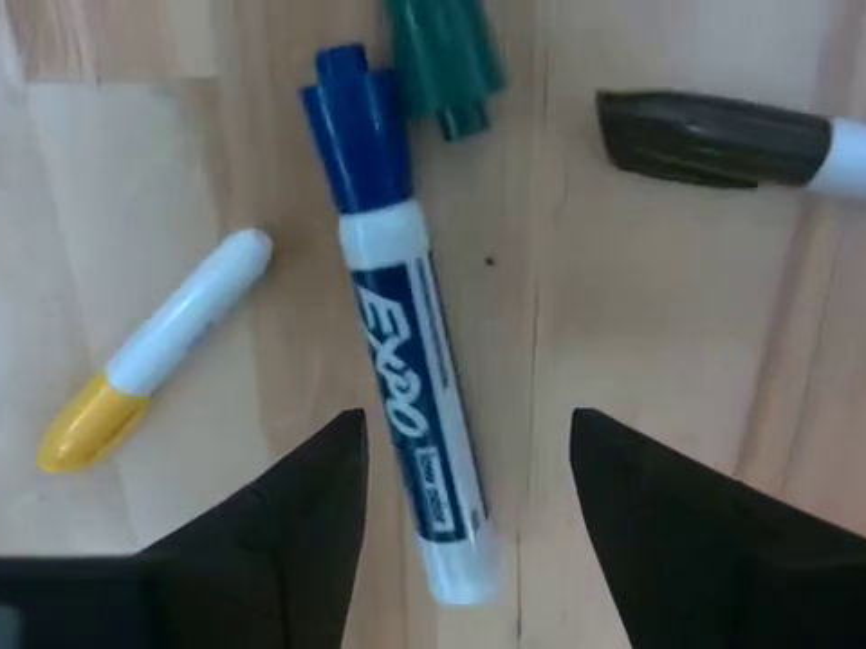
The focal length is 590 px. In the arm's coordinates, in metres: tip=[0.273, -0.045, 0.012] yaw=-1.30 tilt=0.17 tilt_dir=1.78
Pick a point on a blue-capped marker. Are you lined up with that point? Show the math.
Blue-capped marker: at (403, 361)
Where the gripper would land: (478, 372)
Error right in the picture ≈ -0.014 m
Error up in the picture ≈ 0.010 m
Picture right, in the arm's axes = (cos(yaw), sin(yaw)) = (cos(-1.30), sin(-1.30)) = (0.267, -0.964)
Picture up, in the arm's axes = (-sin(yaw), cos(yaw)) = (0.964, 0.267)
Move = error right × picture right + error up × picture up = -0.014 × (0.267, -0.964) + 0.010 × (0.964, 0.267) = (0.006, 0.016) m
New position = tip + move = (0.273, -0.045) + (0.006, 0.016) = (0.279, -0.029) m
Length of the move = √(0.006² + 0.016²) = 0.017 m
Lined up (within 0.02 m)? 0.017 < 0.02, so yes
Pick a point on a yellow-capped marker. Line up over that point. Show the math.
Yellow-capped marker: at (159, 352)
Where the gripper would land: (478, 372)
Error right in the picture ≈ -0.071 m
Error up in the picture ≈ 0.004 m
Picture right, in the arm's axes = (cos(yaw), sin(yaw)) = (cos(-1.30), sin(-1.30)) = (0.267, -0.964)
Picture up, in the arm's axes = (-sin(yaw), cos(yaw)) = (0.964, 0.267)
Move = error right × picture right + error up × picture up = -0.071 × (0.267, -0.964) + 0.004 × (0.964, 0.267) = (-0.015, 0.070) m
New position = tip + move = (0.273, -0.045) + (-0.015, 0.070) = (0.258, 0.025) m
Length of the move = √((-0.015)² + 0.070²) = 0.072 m
Lined up before the move (within 0.02 m)? 0.072 ≥ 0.02, so no
